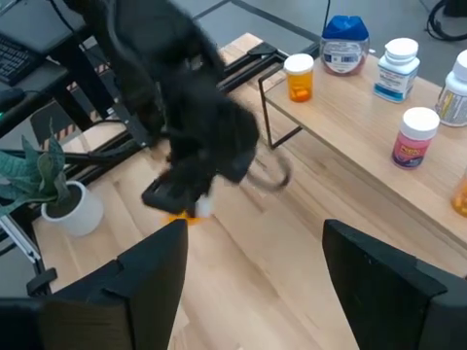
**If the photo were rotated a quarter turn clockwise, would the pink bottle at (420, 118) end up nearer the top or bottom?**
Bottom

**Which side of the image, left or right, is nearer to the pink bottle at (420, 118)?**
Right

